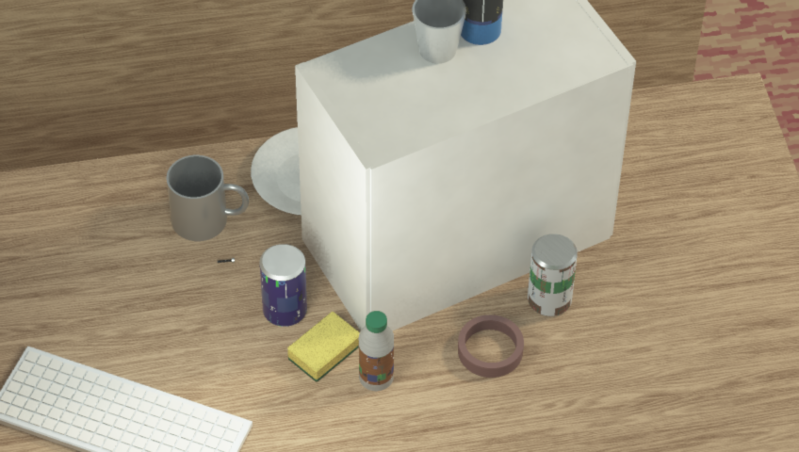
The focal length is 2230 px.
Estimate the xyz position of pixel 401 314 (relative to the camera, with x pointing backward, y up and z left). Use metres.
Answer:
(-3.279, -0.131, -0.003)

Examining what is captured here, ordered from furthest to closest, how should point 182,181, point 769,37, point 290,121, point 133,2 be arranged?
1. point 769,37
2. point 290,121
3. point 133,2
4. point 182,181

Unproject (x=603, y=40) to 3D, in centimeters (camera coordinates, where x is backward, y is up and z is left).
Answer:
(-313.1, 26.0, -28.6)

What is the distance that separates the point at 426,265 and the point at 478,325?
13.8 centimetres

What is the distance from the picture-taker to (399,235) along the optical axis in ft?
10.261

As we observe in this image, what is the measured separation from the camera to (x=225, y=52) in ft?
12.506

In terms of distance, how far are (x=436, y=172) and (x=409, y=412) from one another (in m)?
0.374

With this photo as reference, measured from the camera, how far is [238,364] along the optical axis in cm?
325.7

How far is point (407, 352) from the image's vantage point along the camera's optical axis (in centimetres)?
327.4

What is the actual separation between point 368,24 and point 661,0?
1.710ft

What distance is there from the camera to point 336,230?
3213mm

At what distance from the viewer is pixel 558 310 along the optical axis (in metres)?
3.303

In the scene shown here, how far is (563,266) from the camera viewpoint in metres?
3.224

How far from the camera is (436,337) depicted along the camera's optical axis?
329.1cm

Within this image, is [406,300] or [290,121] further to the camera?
[290,121]

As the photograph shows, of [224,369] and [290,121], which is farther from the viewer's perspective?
[290,121]

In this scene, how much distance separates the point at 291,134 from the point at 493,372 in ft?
1.782
